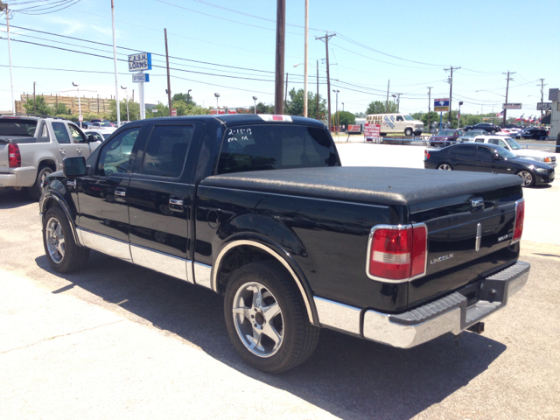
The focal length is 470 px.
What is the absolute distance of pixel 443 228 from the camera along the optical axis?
9.39 ft

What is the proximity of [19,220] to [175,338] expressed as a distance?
6.87 metres

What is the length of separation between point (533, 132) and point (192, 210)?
65672 millimetres

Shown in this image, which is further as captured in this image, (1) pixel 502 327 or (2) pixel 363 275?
(1) pixel 502 327

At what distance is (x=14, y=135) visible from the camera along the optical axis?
438 inches

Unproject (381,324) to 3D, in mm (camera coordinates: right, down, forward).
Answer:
(589, 659, 2727)

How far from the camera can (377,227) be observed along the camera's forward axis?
8.71ft

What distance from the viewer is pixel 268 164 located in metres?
4.36

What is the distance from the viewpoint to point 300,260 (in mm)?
3082

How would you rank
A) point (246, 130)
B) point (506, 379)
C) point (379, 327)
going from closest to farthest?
point (379, 327), point (506, 379), point (246, 130)

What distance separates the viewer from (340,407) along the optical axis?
306cm

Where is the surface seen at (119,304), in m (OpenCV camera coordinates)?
(-1.66, 0.97, 4.88)

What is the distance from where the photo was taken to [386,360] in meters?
3.74

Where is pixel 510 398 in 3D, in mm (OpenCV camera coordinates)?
(1539, 1259, 3152)

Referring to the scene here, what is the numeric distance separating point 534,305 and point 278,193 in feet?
10.8

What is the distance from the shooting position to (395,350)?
3924 mm

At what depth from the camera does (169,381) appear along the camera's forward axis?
3365 millimetres

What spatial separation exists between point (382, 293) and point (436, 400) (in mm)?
1006

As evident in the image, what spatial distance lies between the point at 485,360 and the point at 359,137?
64.5 metres

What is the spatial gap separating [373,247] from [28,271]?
499 centimetres

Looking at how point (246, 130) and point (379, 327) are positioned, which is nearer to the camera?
point (379, 327)

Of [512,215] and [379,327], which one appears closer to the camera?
[379,327]

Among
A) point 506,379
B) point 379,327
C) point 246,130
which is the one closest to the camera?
point 379,327
